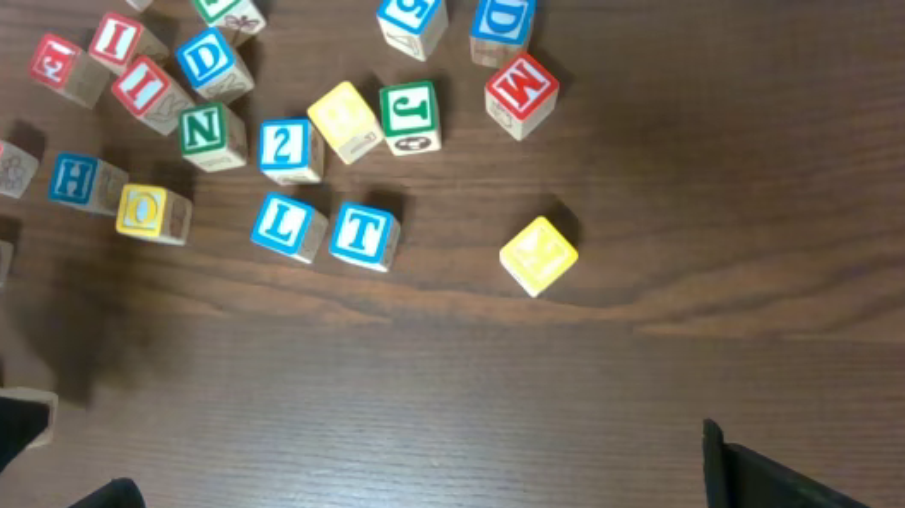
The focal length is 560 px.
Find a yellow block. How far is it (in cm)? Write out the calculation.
Location: (538, 255)
Edges: (513, 277), (562, 234)
Apparent size = √((562 − 513)² + (277 − 234)²) = 65 px
Physical size ≈ 3.4 cm
Distance from the camera = focal length × physical size ÷ apparent size = 560 × 3.4 ÷ 65 = 29.3 cm
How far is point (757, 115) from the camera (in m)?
0.306
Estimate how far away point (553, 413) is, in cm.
31.1
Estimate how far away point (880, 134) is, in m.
0.296
